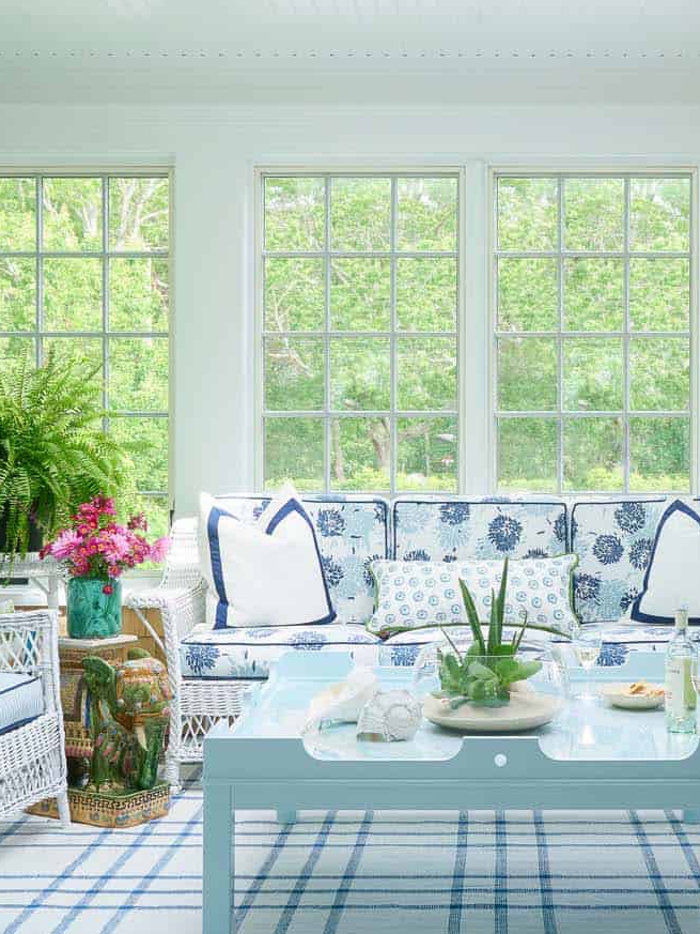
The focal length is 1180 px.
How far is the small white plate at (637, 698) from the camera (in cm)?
303.7
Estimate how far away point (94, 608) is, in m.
4.121
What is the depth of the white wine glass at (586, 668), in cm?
334.8
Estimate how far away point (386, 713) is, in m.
2.707
